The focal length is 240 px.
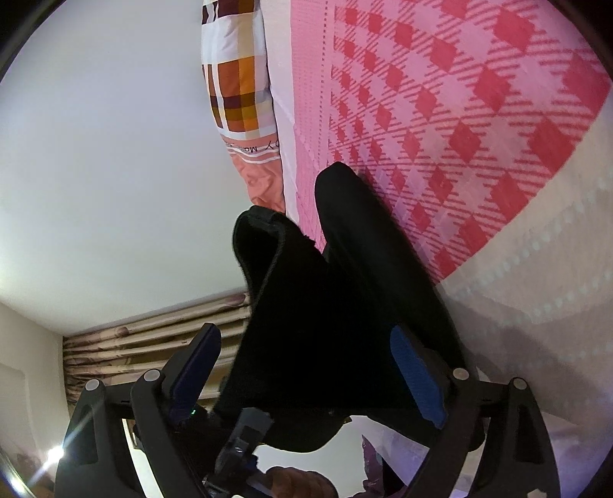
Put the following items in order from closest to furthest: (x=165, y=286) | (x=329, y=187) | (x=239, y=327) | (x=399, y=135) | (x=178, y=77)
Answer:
(x=399, y=135) → (x=329, y=187) → (x=178, y=77) → (x=165, y=286) → (x=239, y=327)

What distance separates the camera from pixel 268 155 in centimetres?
52.7

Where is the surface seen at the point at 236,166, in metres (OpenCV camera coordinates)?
(-0.201, -0.239, 0.631)

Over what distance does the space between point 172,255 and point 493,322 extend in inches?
44.29

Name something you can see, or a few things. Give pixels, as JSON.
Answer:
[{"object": "pants", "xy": [346, 307]}]

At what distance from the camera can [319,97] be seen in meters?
0.187

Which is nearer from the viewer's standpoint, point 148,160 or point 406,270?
point 406,270

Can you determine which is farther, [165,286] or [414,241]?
[165,286]

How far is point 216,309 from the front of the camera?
1.354m

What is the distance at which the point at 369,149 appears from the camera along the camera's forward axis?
0.139m

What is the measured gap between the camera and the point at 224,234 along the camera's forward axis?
3.182ft

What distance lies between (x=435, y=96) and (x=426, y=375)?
109 mm

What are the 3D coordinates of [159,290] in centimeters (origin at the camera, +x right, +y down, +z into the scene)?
(-84.6, 23.2, 114.8)

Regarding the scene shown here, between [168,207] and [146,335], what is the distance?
101.2cm

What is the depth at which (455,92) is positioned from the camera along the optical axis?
59 millimetres

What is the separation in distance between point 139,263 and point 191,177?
55.9 cm

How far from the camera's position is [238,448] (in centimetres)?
9.8

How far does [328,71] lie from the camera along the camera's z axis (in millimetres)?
149
